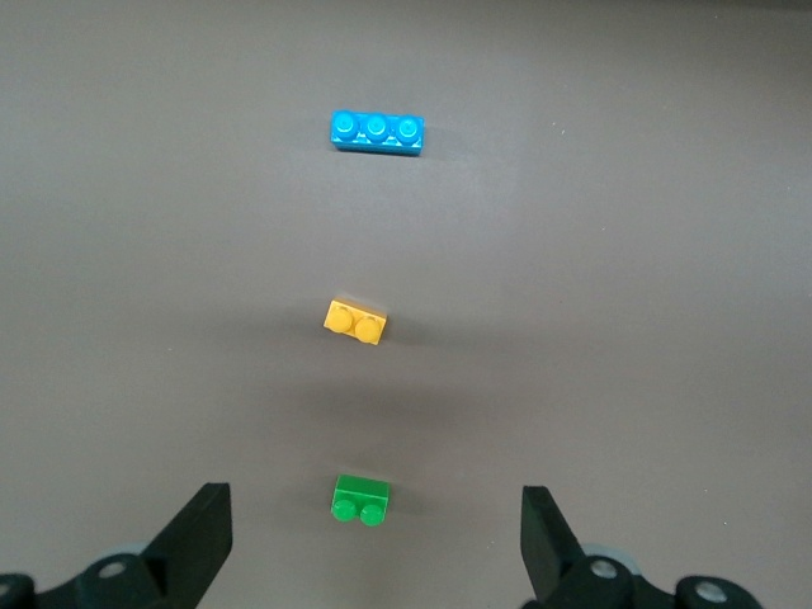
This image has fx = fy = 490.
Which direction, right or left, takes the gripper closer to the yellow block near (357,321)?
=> Left
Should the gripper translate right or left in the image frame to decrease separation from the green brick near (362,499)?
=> Left
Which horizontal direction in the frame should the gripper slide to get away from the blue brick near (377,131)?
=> Right
